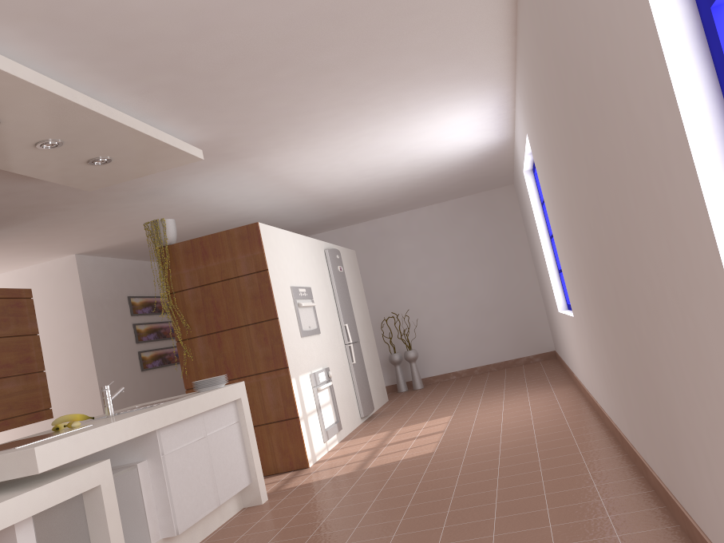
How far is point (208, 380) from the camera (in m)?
4.644
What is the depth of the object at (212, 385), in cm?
465.1
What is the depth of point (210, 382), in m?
4.643
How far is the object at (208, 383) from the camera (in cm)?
465.2
